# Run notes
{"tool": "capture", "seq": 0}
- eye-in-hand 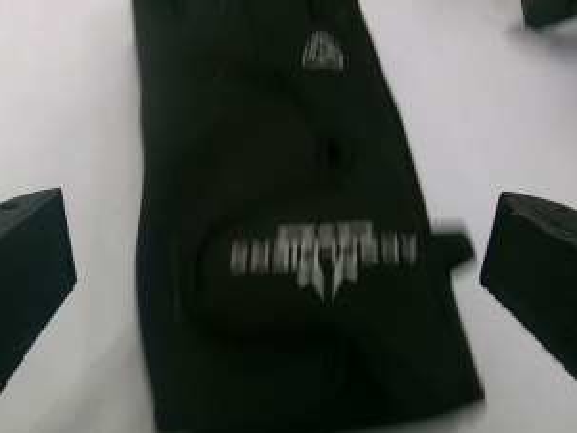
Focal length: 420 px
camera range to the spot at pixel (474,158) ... 188 mm
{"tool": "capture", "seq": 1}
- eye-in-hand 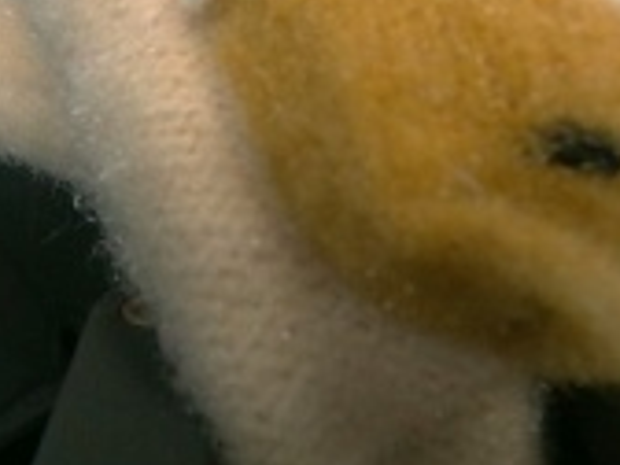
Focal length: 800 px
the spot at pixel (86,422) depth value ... 66 mm
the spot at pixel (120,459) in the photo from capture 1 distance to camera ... 62 mm
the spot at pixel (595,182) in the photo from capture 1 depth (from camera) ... 61 mm
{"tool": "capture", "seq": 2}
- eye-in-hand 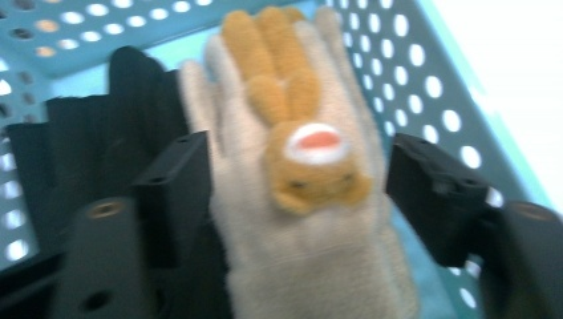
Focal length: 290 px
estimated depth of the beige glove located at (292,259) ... 121 mm
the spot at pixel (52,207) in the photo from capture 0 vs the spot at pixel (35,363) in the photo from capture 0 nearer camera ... The spot at pixel (52,207) in the photo from capture 0
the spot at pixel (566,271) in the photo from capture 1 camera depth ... 64 mm
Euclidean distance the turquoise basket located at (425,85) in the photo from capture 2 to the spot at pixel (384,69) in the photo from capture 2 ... 31 mm
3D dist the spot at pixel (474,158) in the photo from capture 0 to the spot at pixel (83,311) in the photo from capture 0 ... 169 mm
